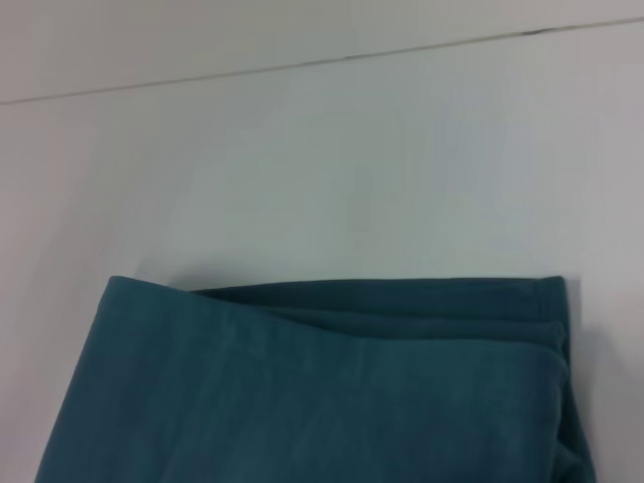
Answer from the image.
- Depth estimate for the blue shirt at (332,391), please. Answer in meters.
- 0.272 meters
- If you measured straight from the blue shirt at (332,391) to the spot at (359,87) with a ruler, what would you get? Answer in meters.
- 0.191 meters
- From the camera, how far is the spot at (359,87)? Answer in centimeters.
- 37.3 centimeters
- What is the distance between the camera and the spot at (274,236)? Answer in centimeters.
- 34.8 centimeters
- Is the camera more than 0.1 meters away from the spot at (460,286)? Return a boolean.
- true
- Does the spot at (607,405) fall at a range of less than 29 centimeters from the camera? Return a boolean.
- true
